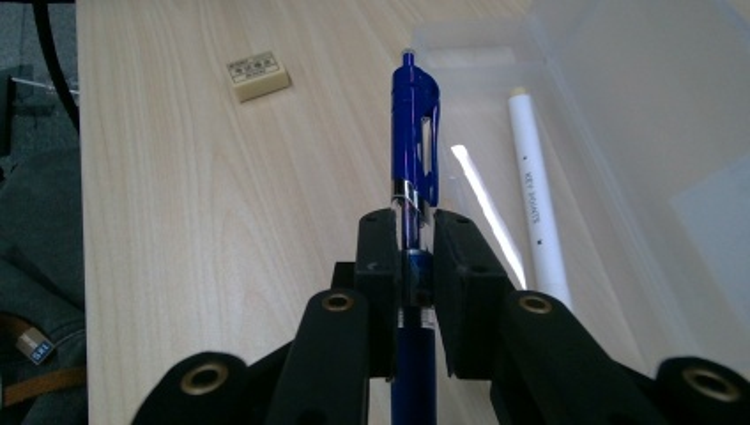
The breadth of the small tan eraser near (259,75) is about 3.0 centimeters.
The distance from the camera to the blue pen near (414,112) comes out to 10.4 centimeters.
